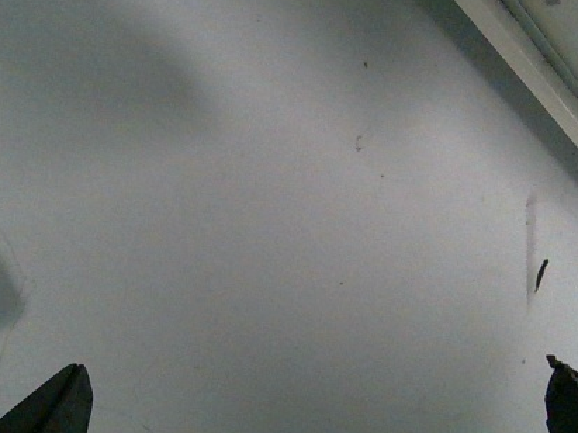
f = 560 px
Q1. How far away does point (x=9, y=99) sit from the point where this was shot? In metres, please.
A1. 0.106 metres

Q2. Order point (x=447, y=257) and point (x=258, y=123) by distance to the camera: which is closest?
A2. point (x=258, y=123)

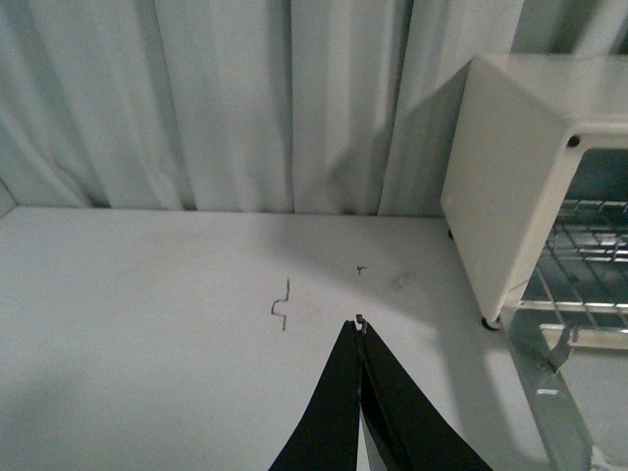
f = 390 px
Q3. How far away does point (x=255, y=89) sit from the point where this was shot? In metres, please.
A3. 0.414 metres

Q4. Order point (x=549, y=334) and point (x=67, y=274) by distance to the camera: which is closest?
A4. point (x=549, y=334)

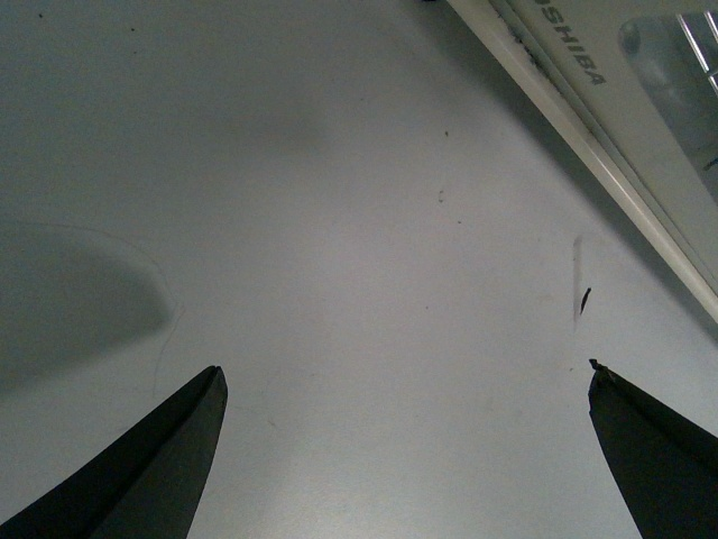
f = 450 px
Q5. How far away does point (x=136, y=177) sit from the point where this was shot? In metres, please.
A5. 0.105 metres

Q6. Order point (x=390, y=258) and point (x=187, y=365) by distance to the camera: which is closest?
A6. point (x=187, y=365)

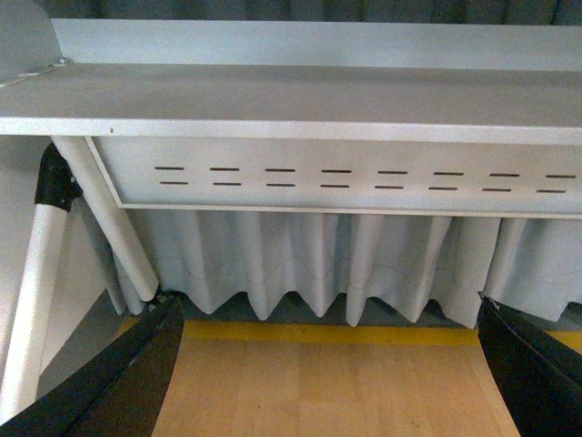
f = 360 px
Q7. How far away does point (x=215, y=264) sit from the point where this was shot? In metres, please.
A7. 0.780 metres

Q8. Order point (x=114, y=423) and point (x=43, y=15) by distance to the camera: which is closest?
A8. point (x=114, y=423)

